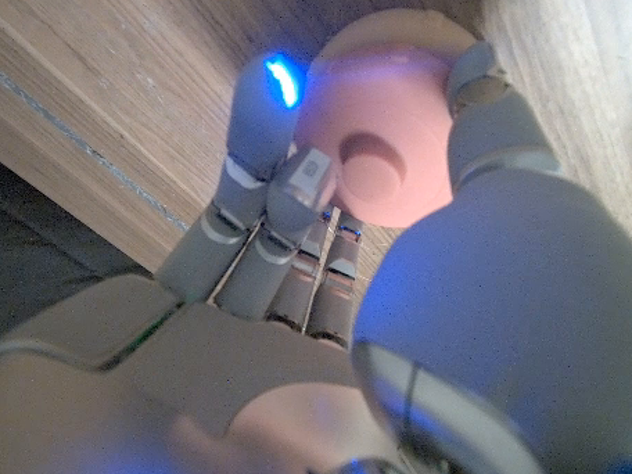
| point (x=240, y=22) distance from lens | 15.2cm |
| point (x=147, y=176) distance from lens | 30.1cm |
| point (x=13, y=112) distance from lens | 31.7cm |
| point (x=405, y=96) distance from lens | 10.6cm |
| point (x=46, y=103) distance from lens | 27.6cm |
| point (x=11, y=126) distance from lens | 34.4cm |
